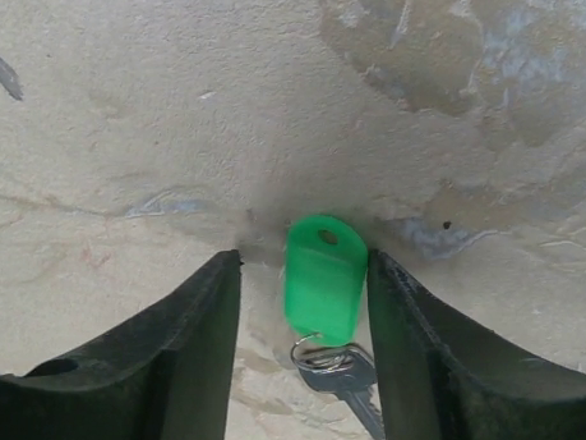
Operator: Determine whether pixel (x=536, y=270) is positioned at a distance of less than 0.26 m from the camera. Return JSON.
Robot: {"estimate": true}
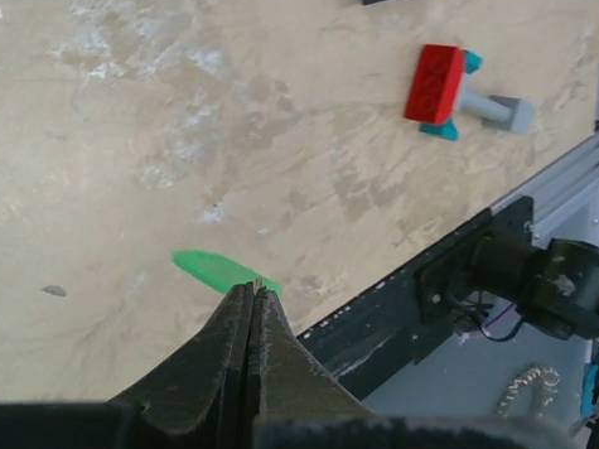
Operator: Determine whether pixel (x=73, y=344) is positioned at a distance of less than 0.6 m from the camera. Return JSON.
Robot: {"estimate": true}
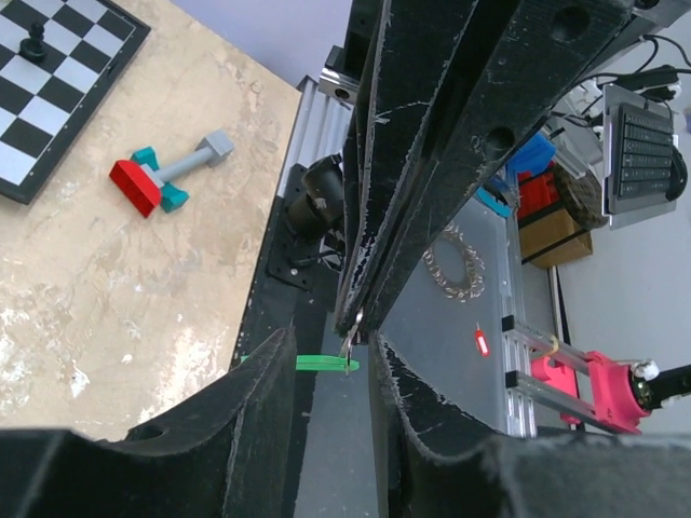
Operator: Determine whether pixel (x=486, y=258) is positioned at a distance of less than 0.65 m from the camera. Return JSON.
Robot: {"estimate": false}
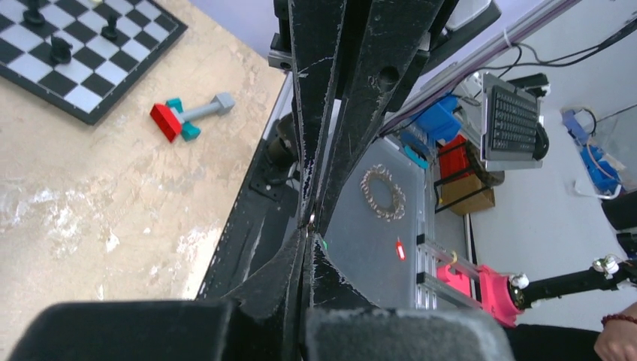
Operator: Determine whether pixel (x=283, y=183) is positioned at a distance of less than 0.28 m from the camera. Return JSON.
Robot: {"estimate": false}
